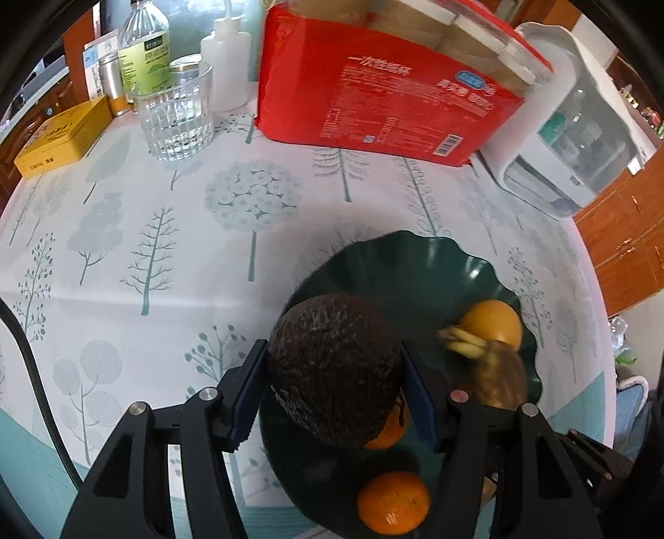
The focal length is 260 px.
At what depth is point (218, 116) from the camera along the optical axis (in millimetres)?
245

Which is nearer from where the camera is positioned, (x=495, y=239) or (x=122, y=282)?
(x=122, y=282)

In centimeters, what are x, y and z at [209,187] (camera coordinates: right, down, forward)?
(-10.9, -8.5, 20.1)

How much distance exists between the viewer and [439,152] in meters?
0.270

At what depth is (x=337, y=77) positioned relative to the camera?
163 millimetres

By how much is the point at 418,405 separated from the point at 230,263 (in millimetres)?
155

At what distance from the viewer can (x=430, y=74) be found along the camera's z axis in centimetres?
15.8

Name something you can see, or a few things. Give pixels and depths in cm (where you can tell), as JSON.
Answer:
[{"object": "dark green wavy plate", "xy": [415, 265], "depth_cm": 19.2}, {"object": "white appliance", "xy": [572, 137]}, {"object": "glass", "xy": [179, 120]}, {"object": "yellow tin", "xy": [62, 137]}]

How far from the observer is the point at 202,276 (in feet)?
0.555

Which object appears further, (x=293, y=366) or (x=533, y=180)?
(x=533, y=180)

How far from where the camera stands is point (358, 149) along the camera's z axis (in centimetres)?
26.0

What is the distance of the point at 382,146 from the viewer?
0.257 metres

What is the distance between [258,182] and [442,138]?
8.37 inches

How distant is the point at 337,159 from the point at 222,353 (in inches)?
8.48

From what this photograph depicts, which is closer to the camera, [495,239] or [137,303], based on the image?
[137,303]

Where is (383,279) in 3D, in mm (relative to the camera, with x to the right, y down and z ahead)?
(38, -1, 184)

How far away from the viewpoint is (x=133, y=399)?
122mm

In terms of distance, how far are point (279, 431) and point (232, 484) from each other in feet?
0.200
